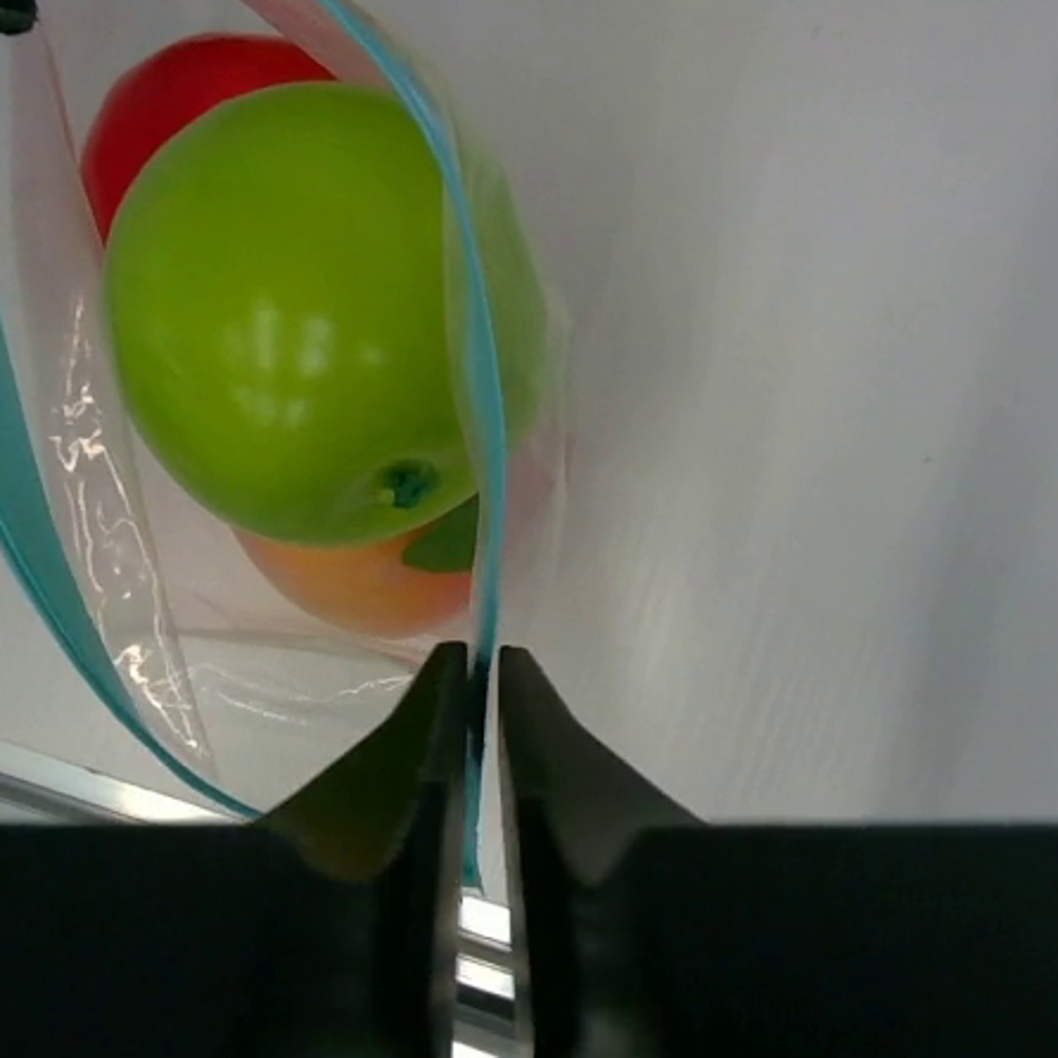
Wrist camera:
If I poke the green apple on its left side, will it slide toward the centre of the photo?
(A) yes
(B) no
(A)

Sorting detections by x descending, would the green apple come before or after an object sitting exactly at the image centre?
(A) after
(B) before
(A)

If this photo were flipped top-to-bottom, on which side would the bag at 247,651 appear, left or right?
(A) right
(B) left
(B)

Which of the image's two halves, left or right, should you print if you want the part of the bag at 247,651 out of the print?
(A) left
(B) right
(B)

